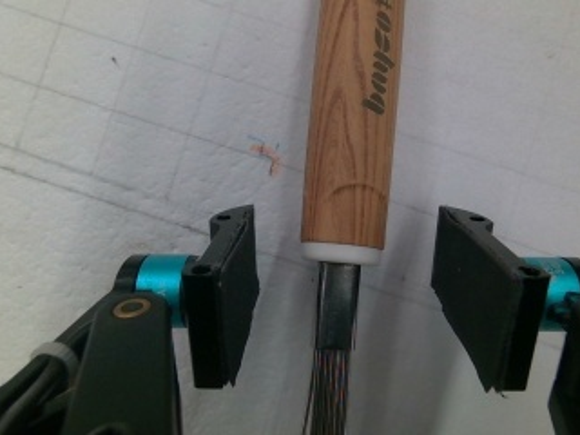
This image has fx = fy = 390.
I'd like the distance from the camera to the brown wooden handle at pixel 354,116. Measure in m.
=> Approximately 0.09 meters.
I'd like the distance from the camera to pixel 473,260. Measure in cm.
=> Approximately 8 centimeters.
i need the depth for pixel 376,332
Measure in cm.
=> Approximately 11 centimeters.
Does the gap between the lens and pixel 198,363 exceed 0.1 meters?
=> Nope.
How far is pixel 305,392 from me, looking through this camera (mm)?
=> Approximately 110 millimeters.
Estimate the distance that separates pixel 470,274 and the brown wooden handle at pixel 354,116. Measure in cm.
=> Approximately 4 centimeters.
